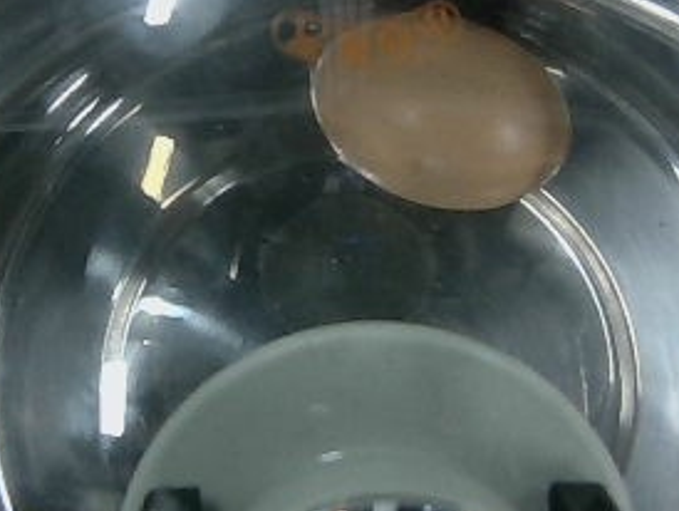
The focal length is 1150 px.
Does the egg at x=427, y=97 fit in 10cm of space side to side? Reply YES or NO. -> YES
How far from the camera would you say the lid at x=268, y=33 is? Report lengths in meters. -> Estimated at 0.24m.
